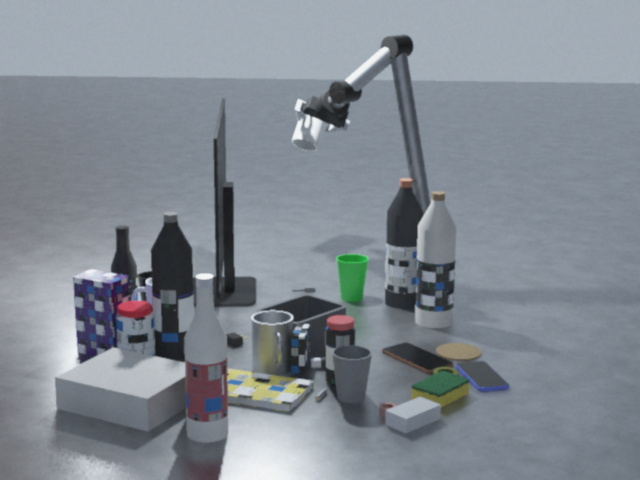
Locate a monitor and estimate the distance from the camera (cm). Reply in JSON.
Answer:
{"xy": [231, 285], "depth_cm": 288.0}

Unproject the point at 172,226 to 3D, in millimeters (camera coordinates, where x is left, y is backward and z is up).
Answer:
(309, -2420, 28)

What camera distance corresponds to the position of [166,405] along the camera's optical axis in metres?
2.16

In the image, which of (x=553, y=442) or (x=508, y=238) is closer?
(x=553, y=442)

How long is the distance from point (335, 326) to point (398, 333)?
37.2 centimetres

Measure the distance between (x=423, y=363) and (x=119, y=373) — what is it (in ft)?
2.10

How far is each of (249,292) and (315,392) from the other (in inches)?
24.87

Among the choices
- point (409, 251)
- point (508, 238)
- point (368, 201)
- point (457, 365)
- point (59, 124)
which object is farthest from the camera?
point (59, 124)

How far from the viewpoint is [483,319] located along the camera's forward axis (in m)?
2.73

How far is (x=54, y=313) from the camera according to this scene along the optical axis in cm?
275.2

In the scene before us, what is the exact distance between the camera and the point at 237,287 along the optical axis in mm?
2924

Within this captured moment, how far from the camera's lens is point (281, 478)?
6.383 feet

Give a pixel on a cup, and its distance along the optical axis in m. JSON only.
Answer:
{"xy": [351, 372], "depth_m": 2.226}

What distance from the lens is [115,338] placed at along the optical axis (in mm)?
2456

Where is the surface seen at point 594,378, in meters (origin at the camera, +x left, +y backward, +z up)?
(-0.566, -2.382, -0.286)

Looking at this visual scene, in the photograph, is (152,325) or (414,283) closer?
(152,325)

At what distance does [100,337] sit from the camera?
246.4 cm

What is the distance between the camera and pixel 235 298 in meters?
2.84

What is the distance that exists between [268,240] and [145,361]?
1157 millimetres
